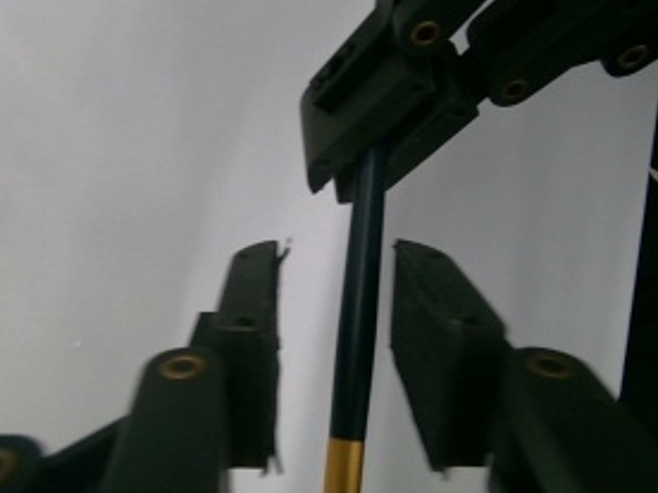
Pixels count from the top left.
Question: Say which is more distant from the camera: the thin dark pen at pixel 358,315 or the surface at 611,179.
Answer: the surface at 611,179

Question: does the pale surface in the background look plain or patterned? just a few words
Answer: plain, no obvious pattern

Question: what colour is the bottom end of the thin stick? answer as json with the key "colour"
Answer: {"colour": "gold"}

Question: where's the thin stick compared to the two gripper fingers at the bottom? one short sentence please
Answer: the stick is between the two gripper fingers.

